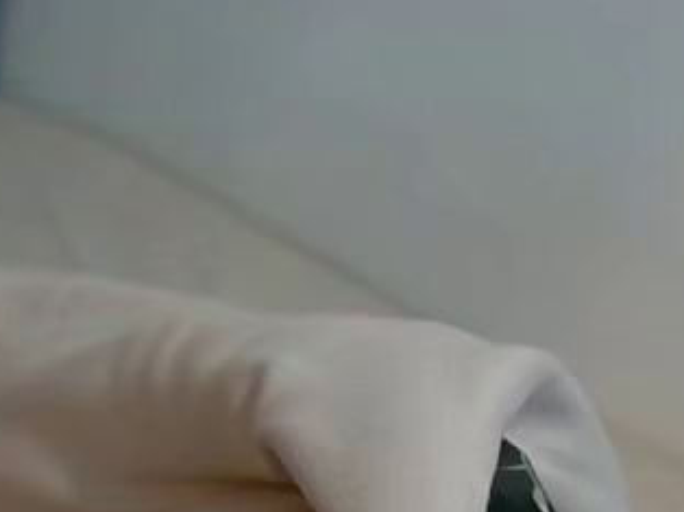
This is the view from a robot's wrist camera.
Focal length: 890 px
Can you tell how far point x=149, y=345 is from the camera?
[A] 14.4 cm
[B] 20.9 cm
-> A
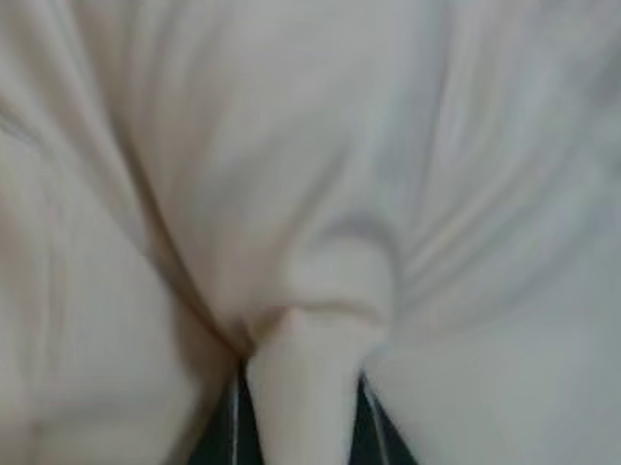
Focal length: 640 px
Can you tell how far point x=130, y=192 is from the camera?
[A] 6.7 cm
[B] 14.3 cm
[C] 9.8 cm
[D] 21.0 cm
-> C
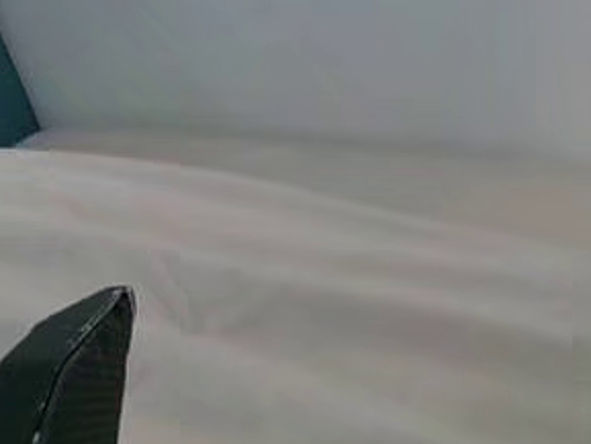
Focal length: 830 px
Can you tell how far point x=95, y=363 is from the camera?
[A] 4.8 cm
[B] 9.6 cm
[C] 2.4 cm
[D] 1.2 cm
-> B
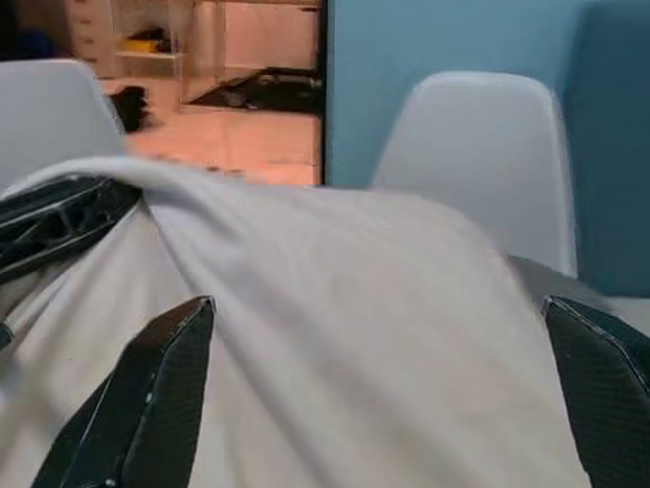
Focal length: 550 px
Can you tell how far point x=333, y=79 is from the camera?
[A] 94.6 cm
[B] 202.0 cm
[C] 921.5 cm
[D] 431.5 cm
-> A
